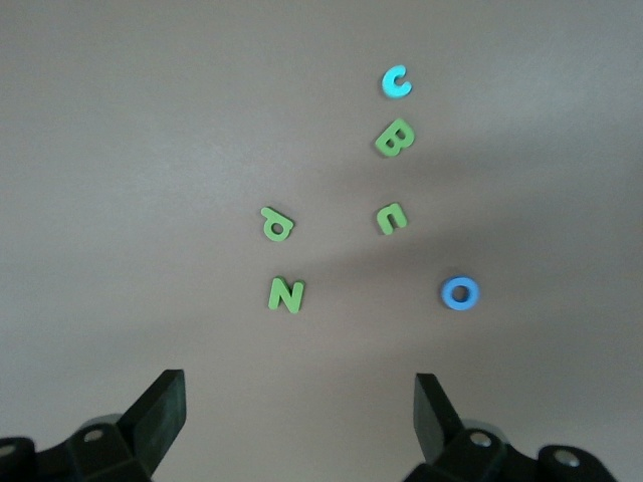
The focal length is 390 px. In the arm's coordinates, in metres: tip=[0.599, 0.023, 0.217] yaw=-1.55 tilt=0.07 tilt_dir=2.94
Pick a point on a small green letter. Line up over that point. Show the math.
Small green letter: pixel (389, 143)
Where the gripper would land: (317, 275)
Offset right in the image: about 0.068 m
Offset up in the image: about 0.123 m
Image right, in the arm's axes = (cos(yaw), sin(yaw)) = (cos(-1.55), sin(-1.55)) = (0.021, -1.000)
Image up, in the arm's axes = (-sin(yaw), cos(yaw)) = (1.000, 0.021)
Move = offset right * image right + offset up * image up = 0.068 * (0.021, -1.000) + 0.123 * (1.000, 0.021) = (0.124, -0.065) m
Goal = tip + move = (0.599, 0.023) + (0.124, -0.065) = (0.723, -0.042) m
Distance to move = sqrt(0.124^2 + (-0.065)^2) = 0.140 m
Lined up already (within 0.02 m)? 0.140 >= 0.02, so no
